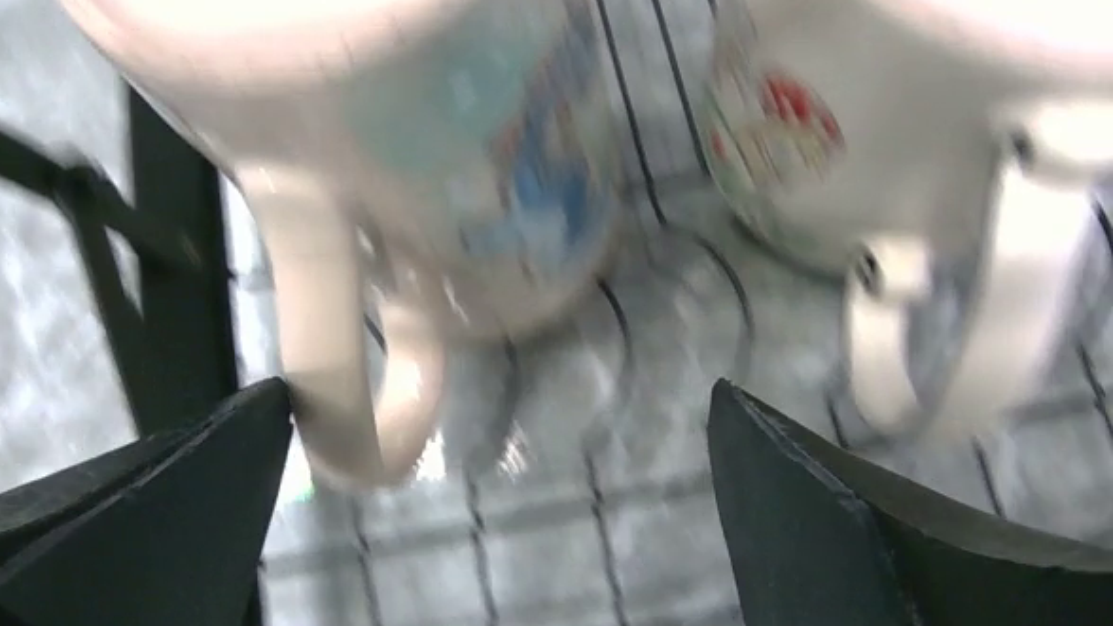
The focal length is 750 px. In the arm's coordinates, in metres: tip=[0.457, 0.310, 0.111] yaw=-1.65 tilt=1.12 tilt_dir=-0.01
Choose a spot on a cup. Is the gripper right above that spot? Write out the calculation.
Cup: pixel (366, 34)
Where the gripper would land: (550, 436)
Offset right in the picture ≈ -0.005 m
Offset up in the picture ≈ 0.039 m
Picture right, in the arm's axes = (cos(yaw), sin(yaw)) = (cos(-1.65), sin(-1.65)) = (-0.079, -0.997)
Picture up, in the arm's axes = (-sin(yaw), cos(yaw)) = (0.997, -0.079)
Move = offset right * picture right + offset up * picture up = -0.005 * (-0.079, -0.997) + 0.039 * (0.997, -0.079) = (0.039, 0.002) m
Target = tip + move = (0.457, 0.310) + (0.039, 0.002) = (0.496, 0.312) m
Length of the move = sqrt(0.039^2 + 0.002^2) = 0.039 m
Lined up (within 0.02 m)? 0.039 >= 0.02, so no
